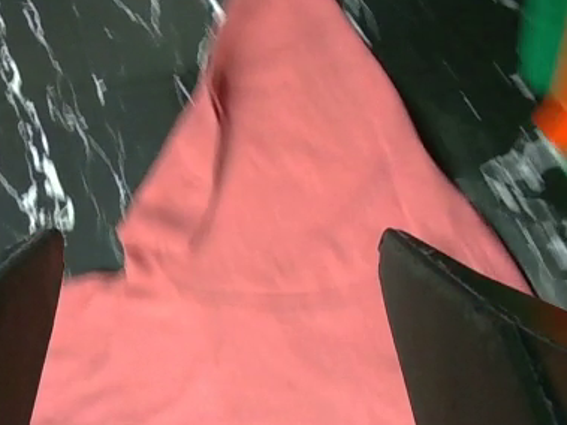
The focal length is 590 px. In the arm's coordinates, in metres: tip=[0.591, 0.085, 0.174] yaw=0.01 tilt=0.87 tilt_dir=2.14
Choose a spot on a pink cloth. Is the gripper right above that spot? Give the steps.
Pink cloth: at (222, 380)
Where the gripper would land: (398, 159)
Error right in the picture ≈ -0.105 m
Error up in the picture ≈ -0.149 m
Picture right, in the arm's axes = (cos(yaw), sin(yaw)) = (cos(0.01), sin(0.01)) = (1.000, 0.010)
Picture up, in the arm's axes = (-sin(yaw), cos(yaw)) = (-0.010, 1.000)
Move = error right × picture right + error up × picture up = -0.105 × (1.000, 0.010) + (-0.149) × (-0.010, 1.000) = (-0.104, -0.150) m
Goal = tip + move = (0.591, 0.085) + (-0.104, -0.150) = (0.487, -0.065) m
Distance to move = √((-0.104)² + (-0.150)²) = 0.183 m
Lined up (within 0.02 m)? 0.183 ≥ 0.02, so no
